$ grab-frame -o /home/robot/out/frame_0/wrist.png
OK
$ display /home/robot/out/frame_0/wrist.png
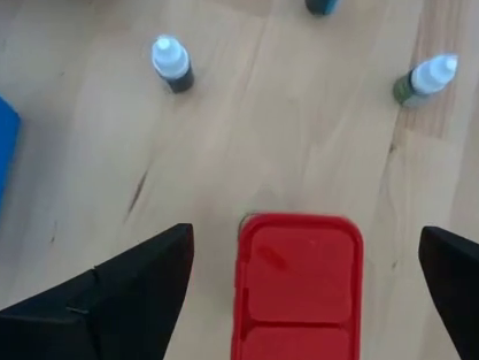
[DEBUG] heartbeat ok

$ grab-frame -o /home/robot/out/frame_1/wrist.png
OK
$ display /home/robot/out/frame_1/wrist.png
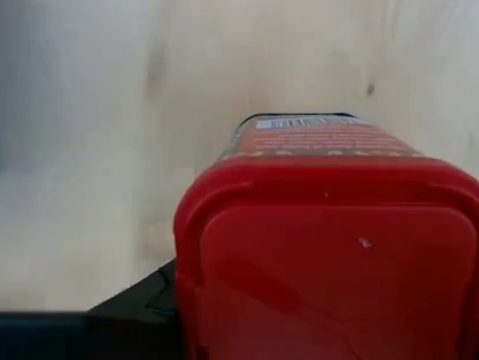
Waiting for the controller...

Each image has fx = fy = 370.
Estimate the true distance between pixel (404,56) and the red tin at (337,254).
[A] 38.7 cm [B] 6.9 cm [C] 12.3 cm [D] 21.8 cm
[C]
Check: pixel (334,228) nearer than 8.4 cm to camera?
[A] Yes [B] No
[A]
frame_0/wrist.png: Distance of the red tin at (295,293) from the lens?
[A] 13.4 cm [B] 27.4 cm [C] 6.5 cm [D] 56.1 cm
[A]
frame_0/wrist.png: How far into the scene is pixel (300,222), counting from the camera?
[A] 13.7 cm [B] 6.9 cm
[A]
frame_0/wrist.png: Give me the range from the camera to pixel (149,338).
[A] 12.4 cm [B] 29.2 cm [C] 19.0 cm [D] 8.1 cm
[D]
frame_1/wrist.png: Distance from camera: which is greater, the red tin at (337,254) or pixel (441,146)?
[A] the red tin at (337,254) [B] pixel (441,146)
[B]
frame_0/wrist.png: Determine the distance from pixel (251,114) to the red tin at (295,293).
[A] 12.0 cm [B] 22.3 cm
[A]
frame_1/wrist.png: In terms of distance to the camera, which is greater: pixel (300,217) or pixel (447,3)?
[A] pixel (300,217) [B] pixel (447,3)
[B]
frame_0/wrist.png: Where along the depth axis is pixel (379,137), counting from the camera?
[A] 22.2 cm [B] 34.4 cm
[A]
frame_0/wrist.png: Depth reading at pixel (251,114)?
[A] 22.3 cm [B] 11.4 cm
[A]
